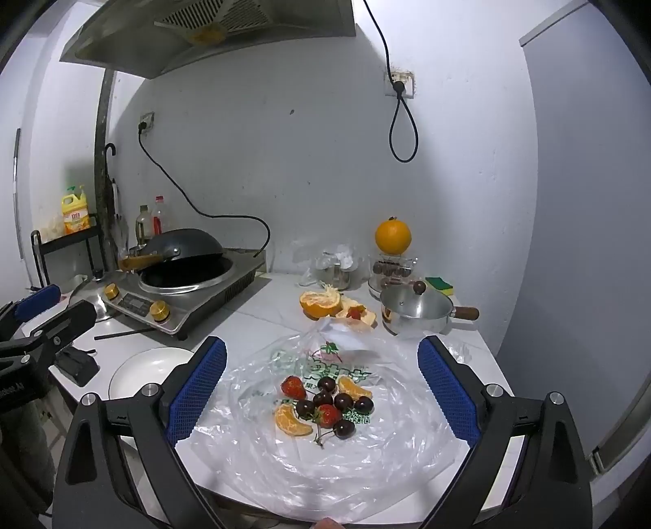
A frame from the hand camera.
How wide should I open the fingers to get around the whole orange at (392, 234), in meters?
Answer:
About 0.091 m
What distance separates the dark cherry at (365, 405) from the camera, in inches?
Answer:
About 12.3 in
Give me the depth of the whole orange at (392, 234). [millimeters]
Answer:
About 600 mm
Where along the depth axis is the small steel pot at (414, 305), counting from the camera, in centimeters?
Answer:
About 50.7 cm
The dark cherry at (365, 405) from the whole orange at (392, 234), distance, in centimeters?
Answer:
About 41.4 cm
